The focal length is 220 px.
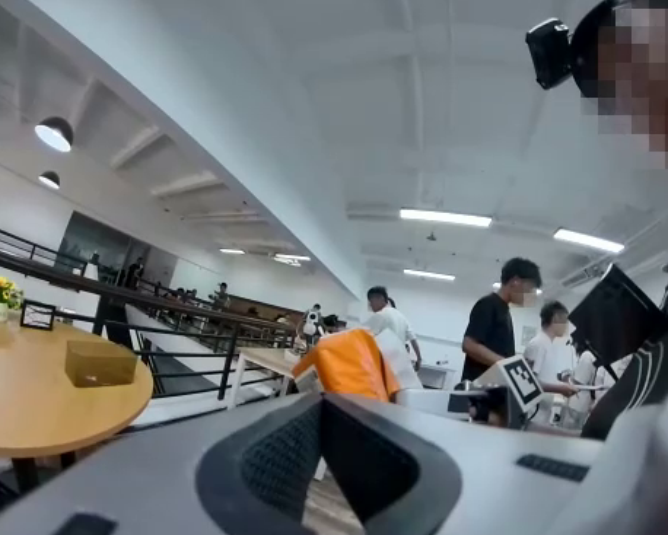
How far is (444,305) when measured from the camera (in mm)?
4983

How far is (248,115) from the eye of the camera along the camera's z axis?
1537 millimetres

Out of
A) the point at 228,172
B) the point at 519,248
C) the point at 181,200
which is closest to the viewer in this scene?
the point at 228,172

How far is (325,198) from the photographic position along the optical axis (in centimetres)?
304.5

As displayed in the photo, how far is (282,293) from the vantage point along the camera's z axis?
222.82 inches

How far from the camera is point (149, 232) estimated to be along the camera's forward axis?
4567 mm

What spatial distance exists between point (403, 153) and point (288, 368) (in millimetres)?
2700

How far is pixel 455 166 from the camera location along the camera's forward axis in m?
2.547

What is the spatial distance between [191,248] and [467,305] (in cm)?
737.0

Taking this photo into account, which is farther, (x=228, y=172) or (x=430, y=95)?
(x=430, y=95)

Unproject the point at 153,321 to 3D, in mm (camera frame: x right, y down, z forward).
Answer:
(-3768, 1074, 3689)

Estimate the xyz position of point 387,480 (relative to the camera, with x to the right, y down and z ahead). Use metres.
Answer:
(0.020, 0.073, 0.055)

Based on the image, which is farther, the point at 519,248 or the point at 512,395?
the point at 519,248

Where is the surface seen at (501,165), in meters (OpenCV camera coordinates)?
(2.068, -1.295, 2.293)

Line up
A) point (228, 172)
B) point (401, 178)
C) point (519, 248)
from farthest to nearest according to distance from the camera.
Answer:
1. point (519, 248)
2. point (401, 178)
3. point (228, 172)

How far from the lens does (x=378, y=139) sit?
8.101 feet

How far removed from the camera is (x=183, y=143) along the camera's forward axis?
115.2 centimetres

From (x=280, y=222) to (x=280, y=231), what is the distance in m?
0.215

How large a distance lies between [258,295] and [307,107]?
4.649 metres

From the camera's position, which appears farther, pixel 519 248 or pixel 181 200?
pixel 181 200

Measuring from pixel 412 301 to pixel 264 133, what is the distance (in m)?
4.674

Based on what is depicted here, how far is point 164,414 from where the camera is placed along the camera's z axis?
3.510 feet

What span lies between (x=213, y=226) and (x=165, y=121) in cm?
501.3
